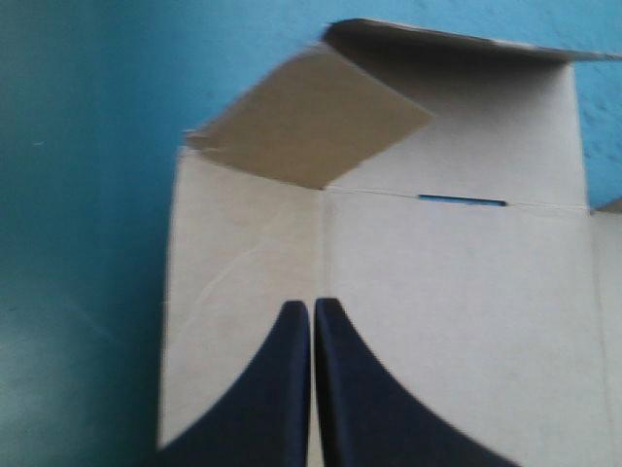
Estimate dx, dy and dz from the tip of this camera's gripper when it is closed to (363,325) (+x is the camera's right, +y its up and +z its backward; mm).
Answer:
(28, -29, -130)

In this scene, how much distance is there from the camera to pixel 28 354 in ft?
0.769

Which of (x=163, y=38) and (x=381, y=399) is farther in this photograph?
(x=163, y=38)

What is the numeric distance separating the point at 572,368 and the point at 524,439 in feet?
0.176

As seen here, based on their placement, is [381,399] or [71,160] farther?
[71,160]

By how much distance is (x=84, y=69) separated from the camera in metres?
0.262

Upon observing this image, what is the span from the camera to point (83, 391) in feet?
0.779

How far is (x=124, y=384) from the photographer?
242 mm

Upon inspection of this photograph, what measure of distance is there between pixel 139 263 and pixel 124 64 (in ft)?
0.361

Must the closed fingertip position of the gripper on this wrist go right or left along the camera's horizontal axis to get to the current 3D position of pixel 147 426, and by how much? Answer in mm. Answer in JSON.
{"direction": "left", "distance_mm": 81}

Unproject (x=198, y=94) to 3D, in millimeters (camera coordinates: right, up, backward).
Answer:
(-62, 65, -274)

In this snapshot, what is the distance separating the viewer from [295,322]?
0.336 ft

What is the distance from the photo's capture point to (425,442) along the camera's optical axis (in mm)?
62

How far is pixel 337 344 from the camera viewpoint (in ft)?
0.303

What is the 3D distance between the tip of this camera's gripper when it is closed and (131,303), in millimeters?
159

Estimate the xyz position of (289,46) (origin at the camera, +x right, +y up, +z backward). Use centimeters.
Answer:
(-1.1, 9.9, -29.1)

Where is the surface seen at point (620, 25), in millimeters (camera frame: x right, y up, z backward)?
(229, 135, -355)

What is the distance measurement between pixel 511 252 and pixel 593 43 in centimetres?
17.5

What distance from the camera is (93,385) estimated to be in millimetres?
239

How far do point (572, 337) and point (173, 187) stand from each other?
0.252 meters

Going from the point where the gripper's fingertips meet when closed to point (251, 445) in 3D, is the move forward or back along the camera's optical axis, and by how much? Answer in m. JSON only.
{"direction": "back", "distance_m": 0.058}

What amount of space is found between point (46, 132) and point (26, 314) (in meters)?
0.093

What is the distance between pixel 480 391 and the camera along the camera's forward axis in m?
0.267

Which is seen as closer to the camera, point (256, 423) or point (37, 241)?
point (256, 423)

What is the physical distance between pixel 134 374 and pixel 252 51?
19.0cm
